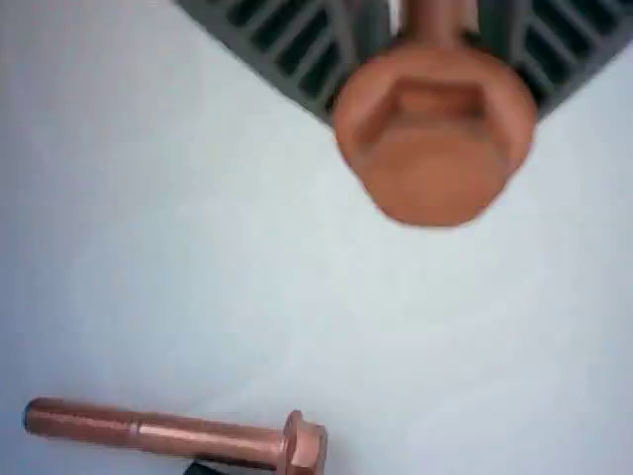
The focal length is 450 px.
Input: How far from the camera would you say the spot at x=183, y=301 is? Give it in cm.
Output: 26.5 centimetres.
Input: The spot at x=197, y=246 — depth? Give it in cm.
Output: 25.8 centimetres.
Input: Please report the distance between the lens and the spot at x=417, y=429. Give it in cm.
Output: 28.3 centimetres.
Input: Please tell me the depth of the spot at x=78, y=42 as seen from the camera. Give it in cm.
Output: 23.4 centimetres.
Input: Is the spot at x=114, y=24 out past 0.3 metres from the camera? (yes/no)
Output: No.
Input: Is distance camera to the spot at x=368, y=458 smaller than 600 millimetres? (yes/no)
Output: Yes.
